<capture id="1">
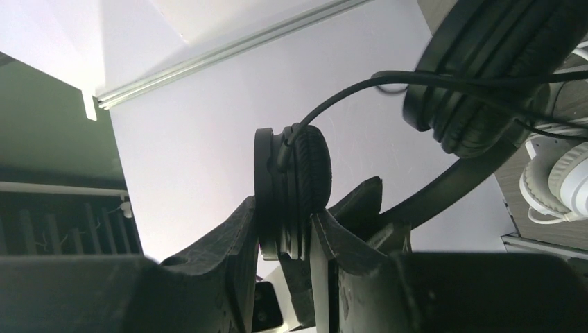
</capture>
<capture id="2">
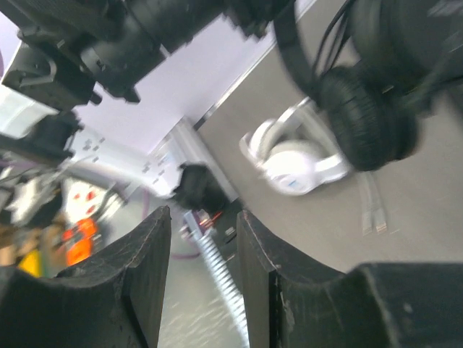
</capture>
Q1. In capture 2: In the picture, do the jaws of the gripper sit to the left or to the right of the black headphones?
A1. left

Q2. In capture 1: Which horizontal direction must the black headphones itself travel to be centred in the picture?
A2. left

